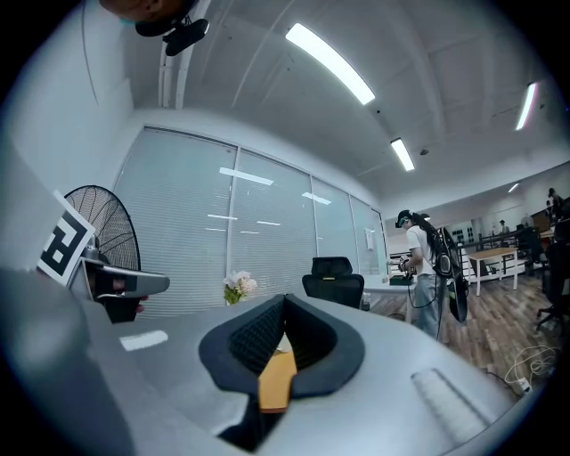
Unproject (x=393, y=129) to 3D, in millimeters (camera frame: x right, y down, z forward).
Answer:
(2407, -2206, 2118)

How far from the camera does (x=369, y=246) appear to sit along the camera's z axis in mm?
2781

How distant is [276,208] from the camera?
152.3 centimetres

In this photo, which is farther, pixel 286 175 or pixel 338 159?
pixel 338 159

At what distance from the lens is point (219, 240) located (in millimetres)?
1113

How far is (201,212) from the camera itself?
1071 millimetres

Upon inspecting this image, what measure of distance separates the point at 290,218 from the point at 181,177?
1229mm

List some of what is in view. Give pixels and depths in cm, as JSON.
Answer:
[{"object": "flowers", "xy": [236, 286], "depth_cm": 46.6}]

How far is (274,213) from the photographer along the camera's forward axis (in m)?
1.497

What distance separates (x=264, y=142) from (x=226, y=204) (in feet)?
3.476

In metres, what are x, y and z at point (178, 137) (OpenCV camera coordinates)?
(-1.106, -0.939, 1.016)

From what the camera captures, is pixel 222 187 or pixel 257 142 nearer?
pixel 222 187

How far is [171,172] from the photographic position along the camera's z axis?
95.5cm

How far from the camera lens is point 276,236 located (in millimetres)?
1447

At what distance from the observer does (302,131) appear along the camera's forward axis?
7.341 feet

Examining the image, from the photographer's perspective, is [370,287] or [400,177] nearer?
[370,287]

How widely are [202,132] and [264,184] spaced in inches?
37.27

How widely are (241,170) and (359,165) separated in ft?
10.888
